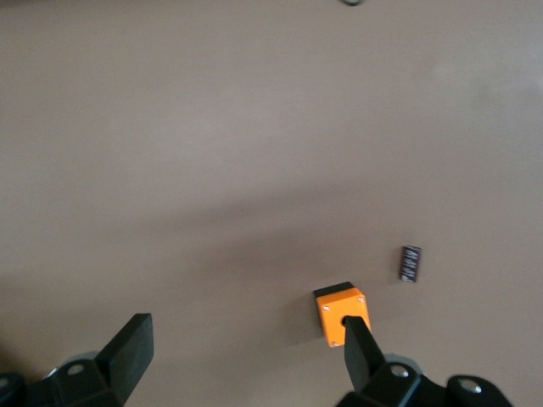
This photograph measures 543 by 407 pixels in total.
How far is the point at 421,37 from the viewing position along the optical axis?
54.9 centimetres

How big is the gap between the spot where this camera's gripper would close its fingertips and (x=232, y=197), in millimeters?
397

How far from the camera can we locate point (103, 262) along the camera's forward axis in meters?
0.540

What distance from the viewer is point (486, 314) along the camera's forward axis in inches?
25.11

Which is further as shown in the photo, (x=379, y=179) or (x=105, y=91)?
(x=379, y=179)

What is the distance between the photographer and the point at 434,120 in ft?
1.877

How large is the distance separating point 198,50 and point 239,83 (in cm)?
8.0

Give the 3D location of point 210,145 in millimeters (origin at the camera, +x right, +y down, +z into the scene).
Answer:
(-102, -97, 535)

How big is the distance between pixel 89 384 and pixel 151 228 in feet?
1.517

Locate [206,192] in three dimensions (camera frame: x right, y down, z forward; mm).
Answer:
(-111, -20, 544)

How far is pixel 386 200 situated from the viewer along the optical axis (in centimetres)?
58.2

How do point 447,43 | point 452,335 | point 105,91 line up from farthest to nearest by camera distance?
point 452,335 > point 447,43 > point 105,91

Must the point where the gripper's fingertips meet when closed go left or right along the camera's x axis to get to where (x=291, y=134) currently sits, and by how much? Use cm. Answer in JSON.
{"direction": "right", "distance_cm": 4.0}

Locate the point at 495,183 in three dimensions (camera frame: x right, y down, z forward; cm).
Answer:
(41.1, -3.9, 60.2)

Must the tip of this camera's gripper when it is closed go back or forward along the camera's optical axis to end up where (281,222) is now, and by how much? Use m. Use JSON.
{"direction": "forward", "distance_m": 0.402}

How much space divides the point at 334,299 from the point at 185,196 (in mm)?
300

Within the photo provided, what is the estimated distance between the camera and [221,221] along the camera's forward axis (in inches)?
21.81

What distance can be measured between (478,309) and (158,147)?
0.665 m

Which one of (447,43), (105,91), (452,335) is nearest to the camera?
(105,91)

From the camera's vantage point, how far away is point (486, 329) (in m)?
0.642

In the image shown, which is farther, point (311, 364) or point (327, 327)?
point (311, 364)

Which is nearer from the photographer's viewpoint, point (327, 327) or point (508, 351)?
point (327, 327)

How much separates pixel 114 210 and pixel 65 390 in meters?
0.478

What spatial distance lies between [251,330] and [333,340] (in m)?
0.146

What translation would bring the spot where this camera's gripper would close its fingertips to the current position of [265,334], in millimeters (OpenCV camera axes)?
(-3, 174, 427)

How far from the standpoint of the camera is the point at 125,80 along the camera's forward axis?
50.7 cm

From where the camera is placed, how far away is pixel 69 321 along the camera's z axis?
21.55 inches
